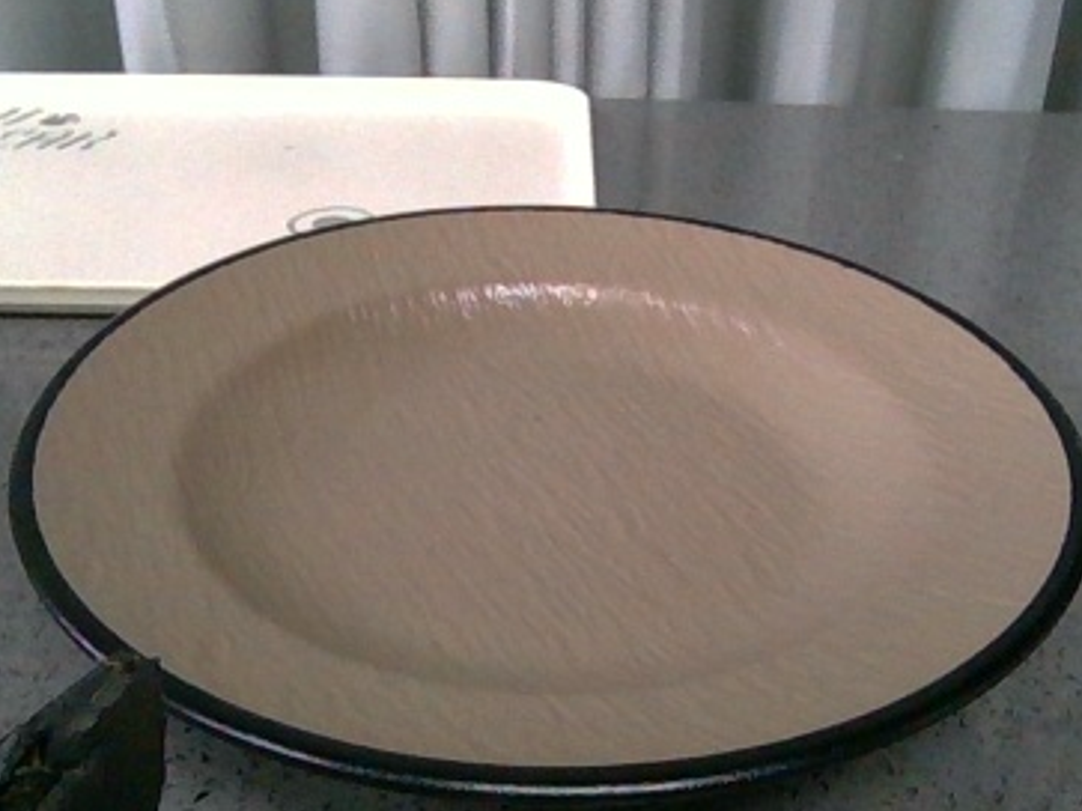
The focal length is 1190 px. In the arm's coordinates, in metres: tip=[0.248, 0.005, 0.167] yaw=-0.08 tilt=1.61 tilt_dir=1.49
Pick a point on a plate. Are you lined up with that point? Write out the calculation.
Plate: pixel (558, 502)
Going straight down, the gripper lands: below the picture
Error right in the picture: about -0.002 m
Error up in the picture: about 0.165 m
Picture right, in the arm's axes = (cos(yaw), sin(yaw)) = (cos(-0.08), sin(-0.08)) = (0.997, -0.080)
Picture up, in the arm's axes = (-sin(yaw), cos(yaw)) = (0.080, 0.997)
Move = error right * picture right + error up * picture up = -0.002 * (0.997, -0.080) + 0.165 * (0.080, 0.997) = (0.011, 0.165) m
Goal = tip + move = (0.248, 0.005) + (0.011, 0.165) = (0.259, 0.170) m
Distance to move = sqrt(0.011^2 + 0.165^2) = 0.165 m
Lined up (within 0.02 m)? 0.165 >= 0.02, so no
